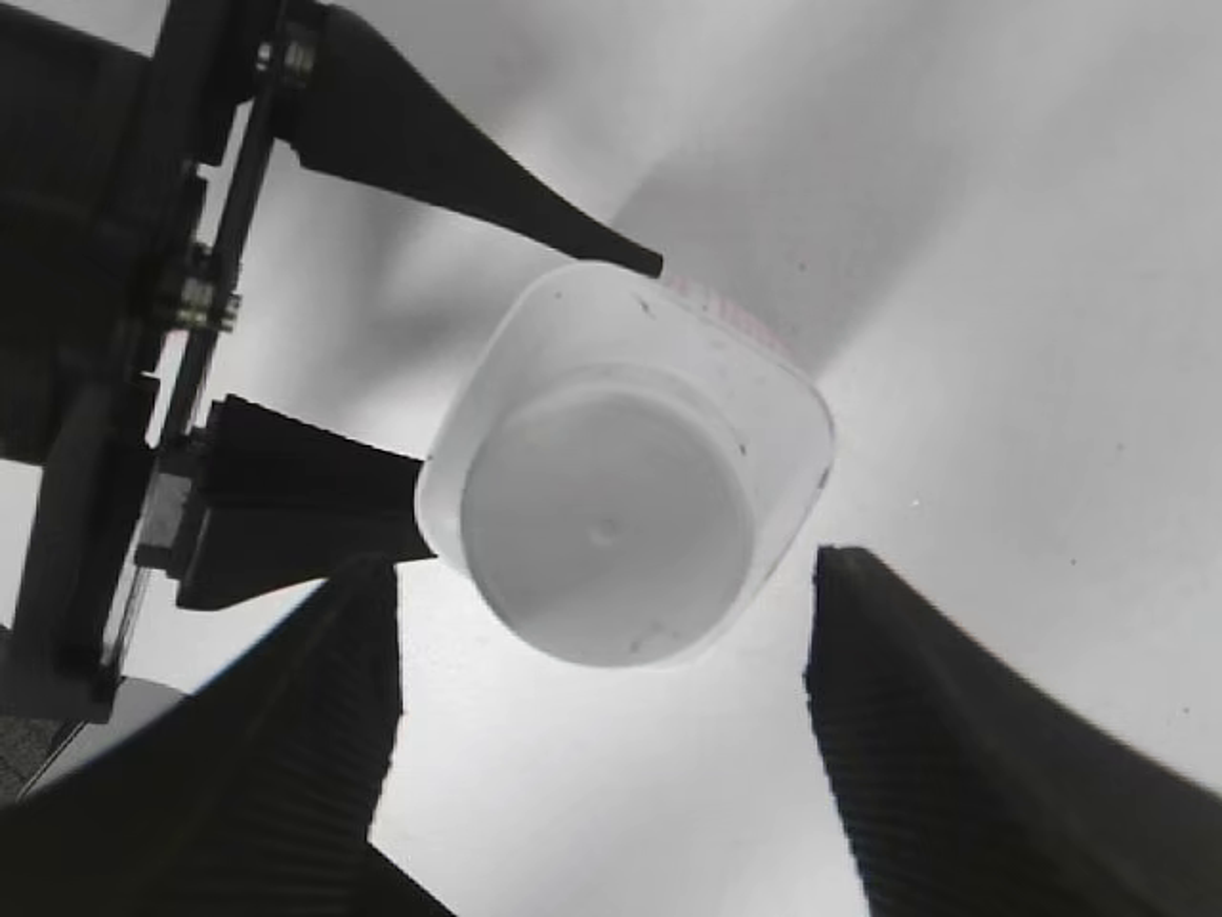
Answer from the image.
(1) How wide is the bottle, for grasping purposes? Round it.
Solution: Approx. 6 centimeters.
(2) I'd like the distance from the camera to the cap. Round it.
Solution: Approx. 12 centimeters.
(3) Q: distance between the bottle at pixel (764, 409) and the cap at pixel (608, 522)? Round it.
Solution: Approx. 4 centimeters.
